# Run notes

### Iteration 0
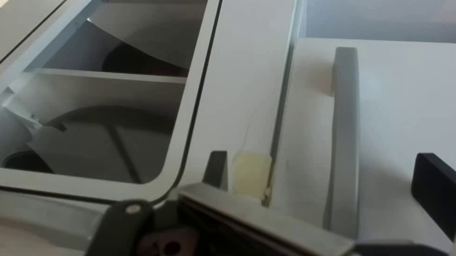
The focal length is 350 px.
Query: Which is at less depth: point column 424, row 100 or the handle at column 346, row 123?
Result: the handle at column 346, row 123

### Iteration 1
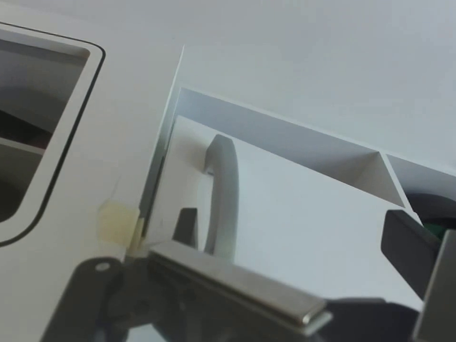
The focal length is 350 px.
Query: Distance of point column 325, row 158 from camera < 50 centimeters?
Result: yes
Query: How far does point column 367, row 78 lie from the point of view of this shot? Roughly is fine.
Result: 42 centimeters
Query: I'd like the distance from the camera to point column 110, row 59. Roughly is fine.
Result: 26 centimeters

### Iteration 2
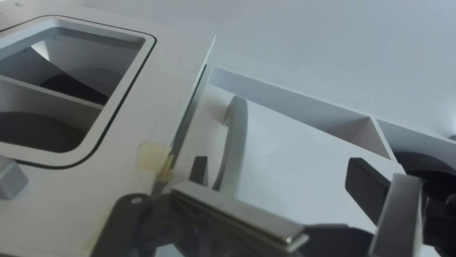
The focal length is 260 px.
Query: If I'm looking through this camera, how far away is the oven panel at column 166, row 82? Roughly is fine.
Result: 22 centimeters
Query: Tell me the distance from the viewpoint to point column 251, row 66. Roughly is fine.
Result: 42 centimeters

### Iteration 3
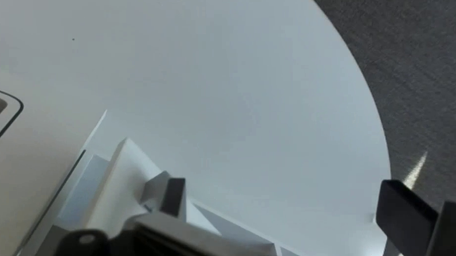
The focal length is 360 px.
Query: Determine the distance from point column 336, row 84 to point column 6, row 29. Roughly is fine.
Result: 37 centimeters
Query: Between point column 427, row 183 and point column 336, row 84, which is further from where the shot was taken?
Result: point column 427, row 183
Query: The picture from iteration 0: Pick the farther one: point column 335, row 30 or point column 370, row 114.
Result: point column 335, row 30
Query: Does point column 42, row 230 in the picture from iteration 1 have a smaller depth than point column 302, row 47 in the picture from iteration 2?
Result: yes

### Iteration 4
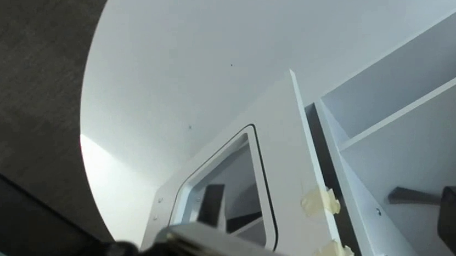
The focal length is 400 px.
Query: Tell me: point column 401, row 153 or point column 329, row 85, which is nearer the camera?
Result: point column 401, row 153
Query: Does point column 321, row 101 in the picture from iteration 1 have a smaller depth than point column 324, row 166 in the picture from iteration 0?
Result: no
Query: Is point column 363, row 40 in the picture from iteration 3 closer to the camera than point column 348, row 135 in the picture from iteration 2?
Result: no
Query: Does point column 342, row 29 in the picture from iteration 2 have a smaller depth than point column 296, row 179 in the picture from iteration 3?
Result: yes
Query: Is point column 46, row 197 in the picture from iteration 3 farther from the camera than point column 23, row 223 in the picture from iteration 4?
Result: no
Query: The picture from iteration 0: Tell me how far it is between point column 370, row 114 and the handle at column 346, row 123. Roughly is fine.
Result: 4 centimeters
